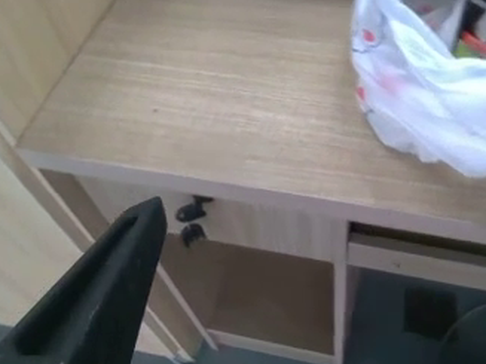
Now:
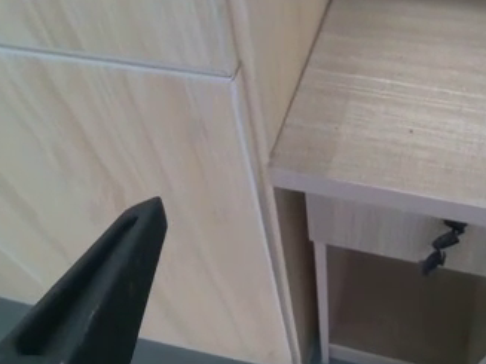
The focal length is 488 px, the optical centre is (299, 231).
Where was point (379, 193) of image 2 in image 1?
[112, 169]
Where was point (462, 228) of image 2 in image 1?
[209, 201]
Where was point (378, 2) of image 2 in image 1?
out of view
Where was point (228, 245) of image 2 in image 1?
[29, 227]
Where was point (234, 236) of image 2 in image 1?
[27, 218]
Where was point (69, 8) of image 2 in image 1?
out of view
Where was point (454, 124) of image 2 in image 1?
[197, 102]
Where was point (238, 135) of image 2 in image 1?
out of view
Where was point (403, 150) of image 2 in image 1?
[141, 128]
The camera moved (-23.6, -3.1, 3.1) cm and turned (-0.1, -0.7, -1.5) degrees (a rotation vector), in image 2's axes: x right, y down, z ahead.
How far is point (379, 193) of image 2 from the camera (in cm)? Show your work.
Match in image 1: (112, 169)
Lens distortion: small
With the camera's turn undone = (112, 169) rotated by (0.1, 0.7, 1.5) degrees = (120, 164)
Shift in x = 120 - 379 = -259 px
Pixels from centre = 120 - 299 = -179 px
Depth = (focal length * move right - pixels from centre * move ahead) / shift = (488 * (-23.6) - (-179) * 3.1) / (-259) = (-11516.8 - (-554.9)) / (-259) = -10961.9 / (-259) = 42.3 cm
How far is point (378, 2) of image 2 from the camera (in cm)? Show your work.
Match in image 1: out of view, so can't triangulate
Depth by eye: about 55.3 cm
